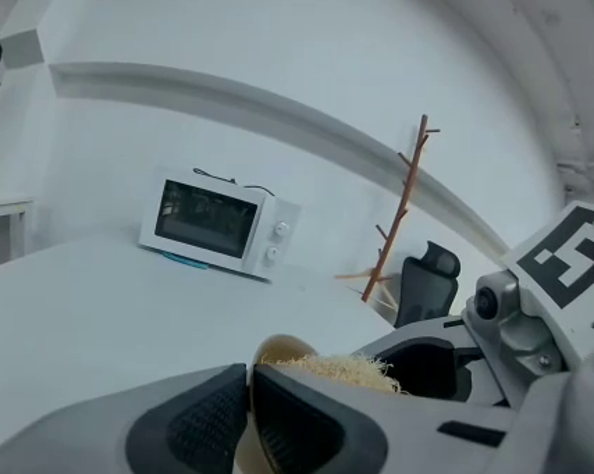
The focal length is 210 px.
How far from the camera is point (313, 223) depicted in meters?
1.137

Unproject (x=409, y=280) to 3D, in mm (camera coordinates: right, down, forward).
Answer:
(679, 240, 1216)

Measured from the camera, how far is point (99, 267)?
310mm

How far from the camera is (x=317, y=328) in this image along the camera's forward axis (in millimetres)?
459

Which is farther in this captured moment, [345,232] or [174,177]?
[345,232]

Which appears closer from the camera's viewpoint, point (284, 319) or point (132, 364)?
point (132, 364)

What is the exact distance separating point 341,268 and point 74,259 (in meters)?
1.199

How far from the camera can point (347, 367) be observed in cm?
10.6

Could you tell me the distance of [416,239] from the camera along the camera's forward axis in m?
1.354

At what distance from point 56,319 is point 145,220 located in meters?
0.390

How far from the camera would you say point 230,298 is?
1.441ft

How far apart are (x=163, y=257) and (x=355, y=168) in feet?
3.438

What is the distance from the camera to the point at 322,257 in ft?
3.873

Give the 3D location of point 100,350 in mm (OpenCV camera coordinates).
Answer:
(-221, 130, 152)

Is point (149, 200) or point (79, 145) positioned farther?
point (79, 145)

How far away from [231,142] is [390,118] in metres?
0.816

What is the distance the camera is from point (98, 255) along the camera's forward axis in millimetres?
354

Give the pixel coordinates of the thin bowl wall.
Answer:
[265,467]
